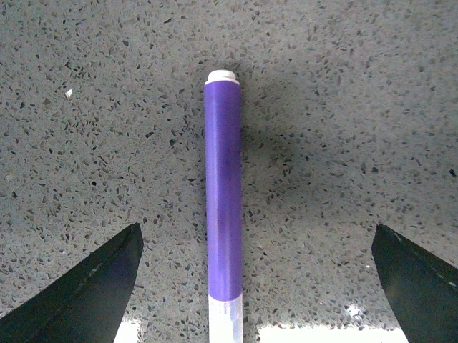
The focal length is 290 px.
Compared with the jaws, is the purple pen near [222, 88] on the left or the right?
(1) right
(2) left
2
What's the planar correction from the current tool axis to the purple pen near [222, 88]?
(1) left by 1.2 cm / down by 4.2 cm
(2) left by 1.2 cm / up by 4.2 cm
2
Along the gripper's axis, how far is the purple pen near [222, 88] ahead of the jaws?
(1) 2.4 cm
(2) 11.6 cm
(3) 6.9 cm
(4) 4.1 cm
4
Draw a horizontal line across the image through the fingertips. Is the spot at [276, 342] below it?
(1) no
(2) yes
2
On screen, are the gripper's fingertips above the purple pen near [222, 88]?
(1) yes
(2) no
2
